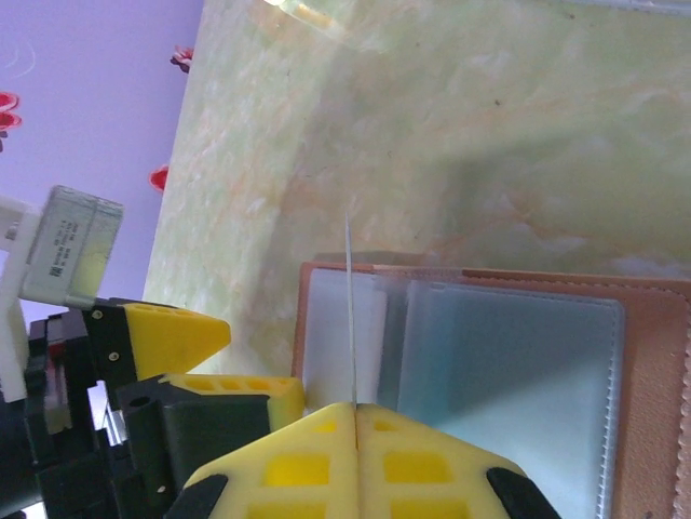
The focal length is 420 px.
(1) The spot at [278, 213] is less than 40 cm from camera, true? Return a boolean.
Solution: true
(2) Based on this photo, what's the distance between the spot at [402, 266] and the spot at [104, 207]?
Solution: 11.3 cm
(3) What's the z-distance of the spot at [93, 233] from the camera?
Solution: 15.2 cm
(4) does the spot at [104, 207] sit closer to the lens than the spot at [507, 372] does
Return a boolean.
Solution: false
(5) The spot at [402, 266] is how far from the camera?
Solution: 16.3 cm
